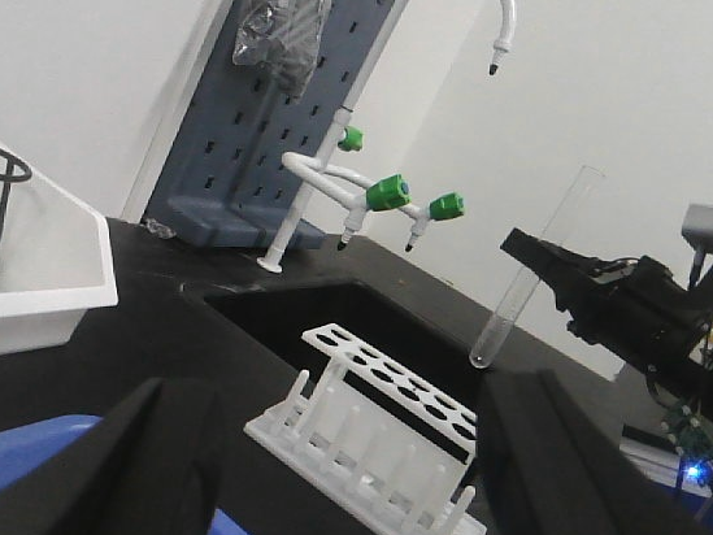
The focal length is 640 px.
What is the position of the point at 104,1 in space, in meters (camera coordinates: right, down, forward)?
(-0.284, -0.300, 0.724)

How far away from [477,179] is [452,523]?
1.154m

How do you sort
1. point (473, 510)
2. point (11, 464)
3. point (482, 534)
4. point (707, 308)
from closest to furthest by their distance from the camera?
point (11, 464), point (707, 308), point (482, 534), point (473, 510)

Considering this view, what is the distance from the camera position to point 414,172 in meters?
1.639

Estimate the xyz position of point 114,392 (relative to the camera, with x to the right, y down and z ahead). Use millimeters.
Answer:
(-198, 103, 531)

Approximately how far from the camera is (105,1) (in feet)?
2.380

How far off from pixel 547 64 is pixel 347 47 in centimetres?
59.4

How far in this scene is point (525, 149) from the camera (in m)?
1.523

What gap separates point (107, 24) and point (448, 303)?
91.2 centimetres

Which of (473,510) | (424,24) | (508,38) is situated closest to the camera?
(473,510)

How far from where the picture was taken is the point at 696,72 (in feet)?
4.494

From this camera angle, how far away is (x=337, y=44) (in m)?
1.091

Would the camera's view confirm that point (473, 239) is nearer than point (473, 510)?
No

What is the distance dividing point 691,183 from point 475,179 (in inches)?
18.35

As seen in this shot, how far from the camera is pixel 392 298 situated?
1.232 metres

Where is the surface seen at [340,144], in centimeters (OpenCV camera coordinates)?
(-2.5, -19.2, 100.3)

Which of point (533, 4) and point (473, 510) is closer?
point (473, 510)

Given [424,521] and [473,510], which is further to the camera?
[473,510]

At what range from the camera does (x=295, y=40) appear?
0.895m

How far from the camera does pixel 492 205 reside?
156.3cm

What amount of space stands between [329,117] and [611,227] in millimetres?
705

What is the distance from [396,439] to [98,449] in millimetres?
473

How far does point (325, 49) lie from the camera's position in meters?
1.072
